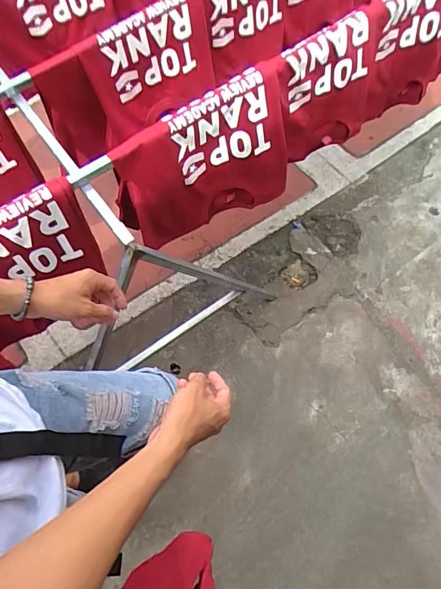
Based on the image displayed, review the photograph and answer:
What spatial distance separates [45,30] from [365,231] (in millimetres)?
1170

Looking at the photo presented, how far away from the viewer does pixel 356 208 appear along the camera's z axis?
154.4 cm

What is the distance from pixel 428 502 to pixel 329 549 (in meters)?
0.322

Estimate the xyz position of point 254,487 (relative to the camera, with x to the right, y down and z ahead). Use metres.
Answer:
(0.099, 0.553, 1.216)

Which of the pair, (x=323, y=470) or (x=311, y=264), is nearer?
(x=323, y=470)

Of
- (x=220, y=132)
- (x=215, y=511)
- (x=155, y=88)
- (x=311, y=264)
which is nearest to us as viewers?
(x=220, y=132)

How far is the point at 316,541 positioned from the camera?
3.895ft

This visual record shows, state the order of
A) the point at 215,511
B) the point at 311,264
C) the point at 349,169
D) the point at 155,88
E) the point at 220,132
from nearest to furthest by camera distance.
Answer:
the point at 220,132 → the point at 155,88 → the point at 215,511 → the point at 311,264 → the point at 349,169

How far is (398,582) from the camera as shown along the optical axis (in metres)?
1.157

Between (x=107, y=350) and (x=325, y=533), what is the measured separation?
83.8 centimetres

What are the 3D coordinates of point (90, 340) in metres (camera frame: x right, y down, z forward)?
(-0.414, 0.147, 1.351)

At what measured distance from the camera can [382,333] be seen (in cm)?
140.4

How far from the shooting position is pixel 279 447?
1.253 meters

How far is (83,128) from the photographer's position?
3.363 ft

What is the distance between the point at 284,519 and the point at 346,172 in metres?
1.231

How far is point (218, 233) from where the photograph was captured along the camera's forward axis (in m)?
1.567

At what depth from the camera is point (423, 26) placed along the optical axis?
1.086 meters

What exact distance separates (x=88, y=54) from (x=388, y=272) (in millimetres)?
1130

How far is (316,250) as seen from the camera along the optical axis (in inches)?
59.22

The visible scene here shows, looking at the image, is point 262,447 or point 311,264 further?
point 311,264

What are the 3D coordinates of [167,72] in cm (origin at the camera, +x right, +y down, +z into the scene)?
(-13.5, -56.4, 107.8)

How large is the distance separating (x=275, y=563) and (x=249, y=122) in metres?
1.143

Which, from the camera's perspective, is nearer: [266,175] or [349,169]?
[266,175]
